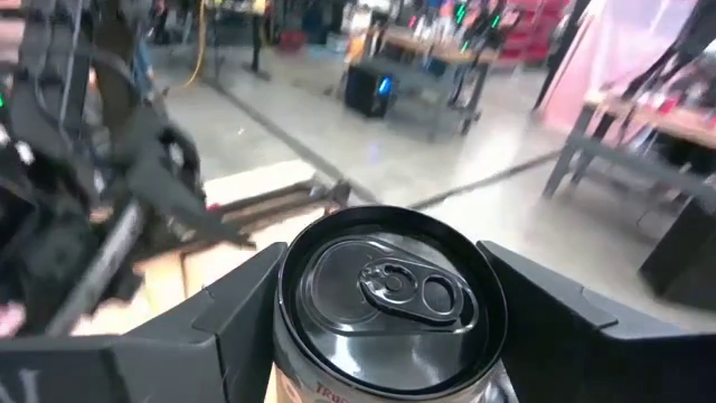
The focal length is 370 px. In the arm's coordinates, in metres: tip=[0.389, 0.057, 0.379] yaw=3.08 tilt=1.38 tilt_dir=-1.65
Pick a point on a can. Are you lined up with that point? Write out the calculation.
Can: pixel (385, 302)
Where the gripper would land, going straight down: (391, 260)
Gap right in the picture: about -0.004 m
Gap up in the picture: about -0.025 m
Picture right, in the arm's axes = (cos(yaw), sin(yaw)) = (cos(3.08), sin(3.08)) = (-0.998, 0.062)
Picture up, in the arm's axes = (-sin(yaw), cos(yaw)) = (-0.062, -0.998)
Move = gap right * picture right + gap up * picture up = -0.004 * (-0.998, 0.062) + (-0.025) * (-0.062, -0.998) = (0.006, 0.025) m
Goal = tip + move = (0.389, 0.057) + (0.006, 0.025) = (0.395, 0.082) m
Length of the move = sqrt(0.006^2 + 0.025^2) = 0.026 m
Lined up (within 0.02 m)? 0.026 >= 0.02, so no
